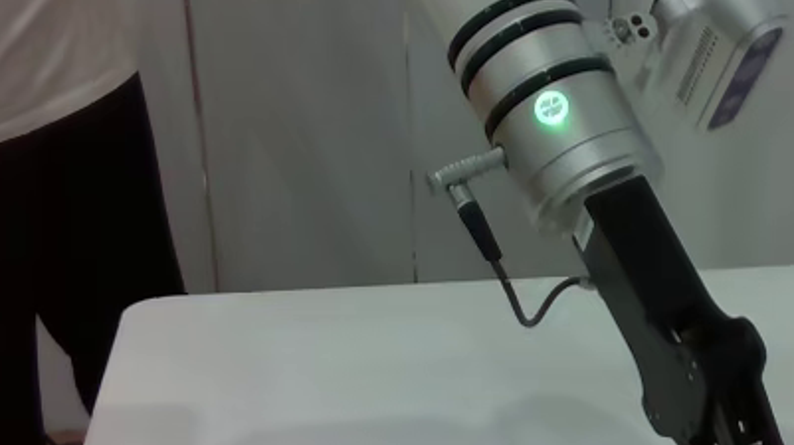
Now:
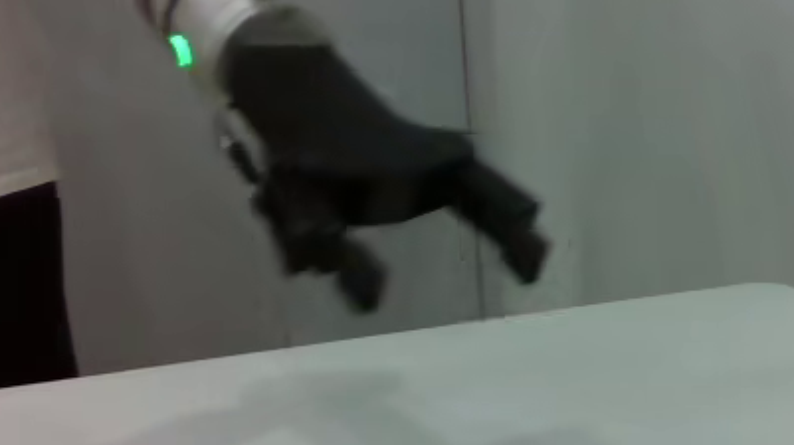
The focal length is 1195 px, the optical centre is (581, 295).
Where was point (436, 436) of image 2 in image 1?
[583, 369]
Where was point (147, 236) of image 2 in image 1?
[291, 166]
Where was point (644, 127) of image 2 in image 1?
[786, 101]
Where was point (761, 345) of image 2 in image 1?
out of view
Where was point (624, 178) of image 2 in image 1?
[759, 150]
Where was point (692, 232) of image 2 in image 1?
out of view
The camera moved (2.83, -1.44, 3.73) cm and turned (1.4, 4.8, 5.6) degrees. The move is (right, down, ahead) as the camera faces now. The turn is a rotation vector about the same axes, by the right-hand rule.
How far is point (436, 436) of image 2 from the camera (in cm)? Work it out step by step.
In image 1: (583, 369)
Lens distortion: small
With the camera's turn undone = (583, 369) rotated by (-1.4, -4.8, -5.6) degrees = (491, 403)
Shift in x = 491 − 436 = 55 px
Pixels from centre = 491 − 581 = -90 px
Depth = (focal length × move right − pixels from centre × move ahead) ÷ shift = (1195 × 2.83 − (-90) × 3.73) ÷ 55 = (3381.85 − (-335.7)) ÷ 55 = 3717.55 ÷ 55 = 67.6 cm
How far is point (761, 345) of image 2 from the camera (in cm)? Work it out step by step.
In image 1: out of view, so can't triangulate
Estimated depth ≈ 81.2 cm
